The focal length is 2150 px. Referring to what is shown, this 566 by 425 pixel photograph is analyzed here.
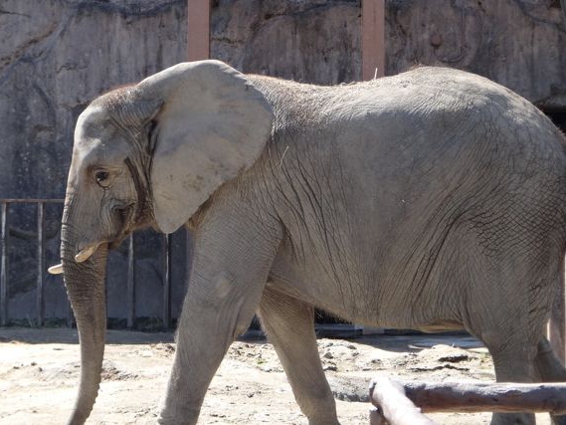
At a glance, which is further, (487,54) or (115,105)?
(487,54)

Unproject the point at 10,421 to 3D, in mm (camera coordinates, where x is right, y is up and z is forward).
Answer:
(-1475, -1131, 11653)

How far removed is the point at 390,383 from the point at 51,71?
61.3ft

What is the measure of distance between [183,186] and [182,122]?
14.1 inches

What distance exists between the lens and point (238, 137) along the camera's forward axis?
10.1m

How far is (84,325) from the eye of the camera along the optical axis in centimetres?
1031

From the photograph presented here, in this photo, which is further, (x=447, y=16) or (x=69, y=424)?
(x=447, y=16)

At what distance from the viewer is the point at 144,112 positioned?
10.3m

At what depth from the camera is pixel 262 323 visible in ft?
36.3

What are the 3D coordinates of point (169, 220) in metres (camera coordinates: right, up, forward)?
(-0.54, -0.04, 10.17)

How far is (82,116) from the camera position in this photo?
1039 centimetres

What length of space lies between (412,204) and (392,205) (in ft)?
0.31

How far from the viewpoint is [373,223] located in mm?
9749

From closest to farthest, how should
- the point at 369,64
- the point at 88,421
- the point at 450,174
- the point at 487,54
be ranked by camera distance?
the point at 450,174 < the point at 88,421 < the point at 369,64 < the point at 487,54

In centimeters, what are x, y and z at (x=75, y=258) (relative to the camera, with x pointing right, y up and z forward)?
(-98, -22, 1017)

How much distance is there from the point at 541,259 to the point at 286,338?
6.30 feet

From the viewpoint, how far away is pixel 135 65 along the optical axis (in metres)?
22.9

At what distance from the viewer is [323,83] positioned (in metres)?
23.1

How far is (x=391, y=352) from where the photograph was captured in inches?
683

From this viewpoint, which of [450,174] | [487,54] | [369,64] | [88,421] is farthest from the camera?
[487,54]

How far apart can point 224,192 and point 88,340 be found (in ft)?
3.20

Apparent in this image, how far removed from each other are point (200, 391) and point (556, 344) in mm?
4663

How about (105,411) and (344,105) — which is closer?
(344,105)
